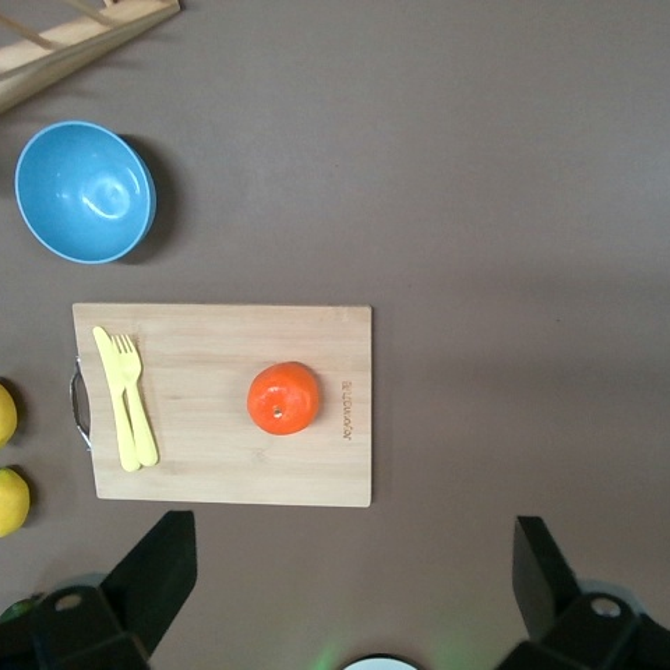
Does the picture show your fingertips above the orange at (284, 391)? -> no
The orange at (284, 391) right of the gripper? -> no
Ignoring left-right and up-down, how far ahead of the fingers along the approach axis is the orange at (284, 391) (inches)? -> about 15.2 in
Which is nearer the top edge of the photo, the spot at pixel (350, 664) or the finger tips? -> the finger tips
